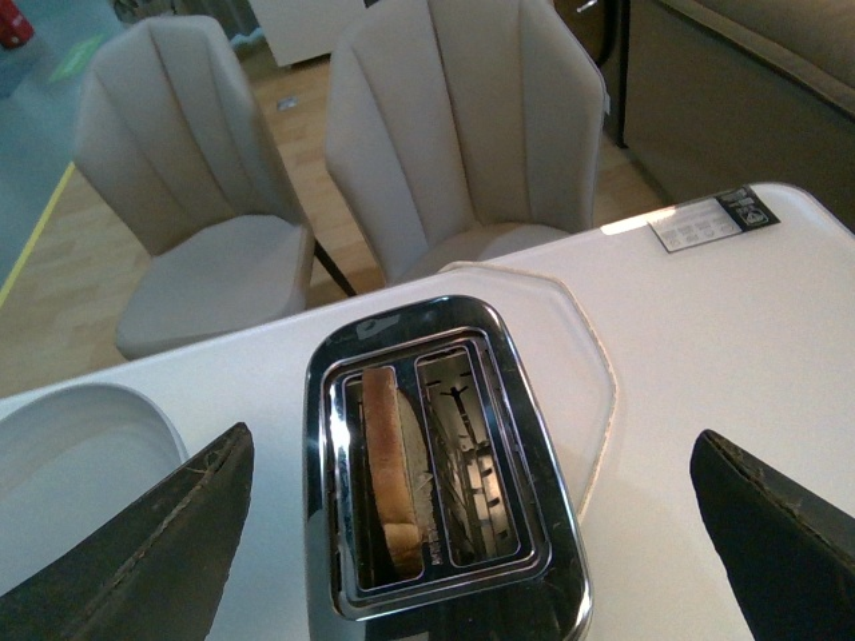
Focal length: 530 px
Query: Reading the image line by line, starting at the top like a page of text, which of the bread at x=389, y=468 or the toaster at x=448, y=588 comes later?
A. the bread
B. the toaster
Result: B
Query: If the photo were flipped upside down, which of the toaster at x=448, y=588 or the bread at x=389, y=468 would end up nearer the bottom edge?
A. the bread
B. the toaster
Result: A
